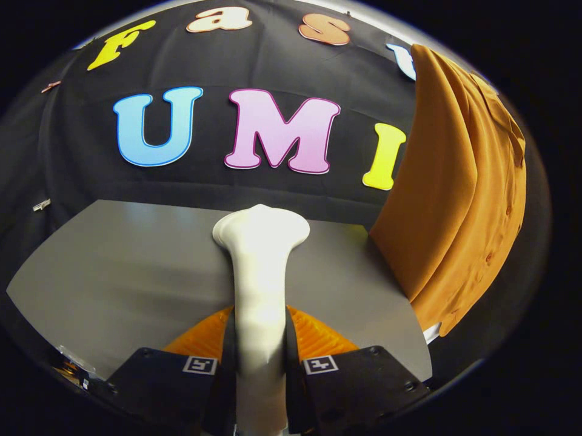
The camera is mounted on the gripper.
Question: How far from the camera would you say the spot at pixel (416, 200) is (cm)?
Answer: 18.3cm

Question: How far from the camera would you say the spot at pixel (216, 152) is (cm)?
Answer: 56.0cm

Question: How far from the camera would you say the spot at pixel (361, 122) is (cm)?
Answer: 60.8cm

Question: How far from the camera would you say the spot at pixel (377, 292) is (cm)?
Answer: 18.6cm

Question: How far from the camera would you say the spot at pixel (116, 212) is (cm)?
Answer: 23.6cm

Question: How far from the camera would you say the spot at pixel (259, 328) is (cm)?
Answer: 9.8cm

